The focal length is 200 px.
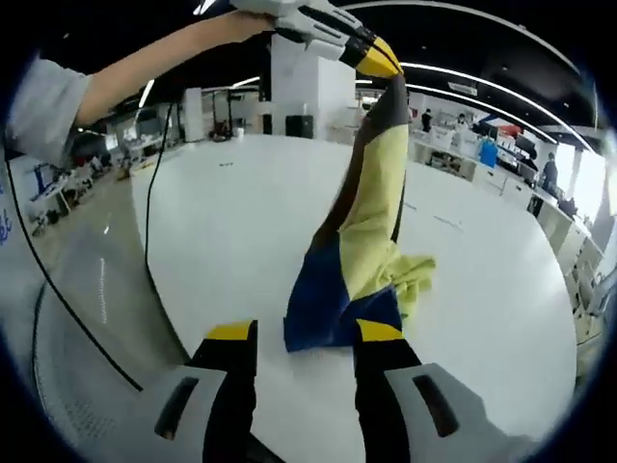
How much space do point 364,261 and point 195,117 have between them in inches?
281.53

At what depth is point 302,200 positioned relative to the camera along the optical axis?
51.2 centimetres

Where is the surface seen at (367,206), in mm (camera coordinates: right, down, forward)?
(52, -21, 161)

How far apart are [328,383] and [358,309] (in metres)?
0.087

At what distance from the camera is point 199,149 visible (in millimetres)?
1254

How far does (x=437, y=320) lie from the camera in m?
0.218

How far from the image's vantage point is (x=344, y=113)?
2425 mm

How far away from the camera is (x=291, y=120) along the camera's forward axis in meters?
2.588

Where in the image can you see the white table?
(241, 212)

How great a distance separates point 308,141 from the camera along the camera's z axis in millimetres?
1244

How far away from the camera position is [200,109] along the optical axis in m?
5.095

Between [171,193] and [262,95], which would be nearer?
[171,193]

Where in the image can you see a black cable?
(147, 222)

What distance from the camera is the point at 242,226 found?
16.28 inches

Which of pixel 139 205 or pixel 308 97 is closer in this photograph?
pixel 139 205

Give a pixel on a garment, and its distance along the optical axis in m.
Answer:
[371,222], 0.160 m

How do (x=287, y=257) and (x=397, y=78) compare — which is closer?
(x=397, y=78)

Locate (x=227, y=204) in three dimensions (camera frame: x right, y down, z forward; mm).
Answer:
(-198, -71, 496)

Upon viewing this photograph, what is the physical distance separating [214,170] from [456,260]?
0.866 meters

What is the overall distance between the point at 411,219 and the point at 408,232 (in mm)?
65
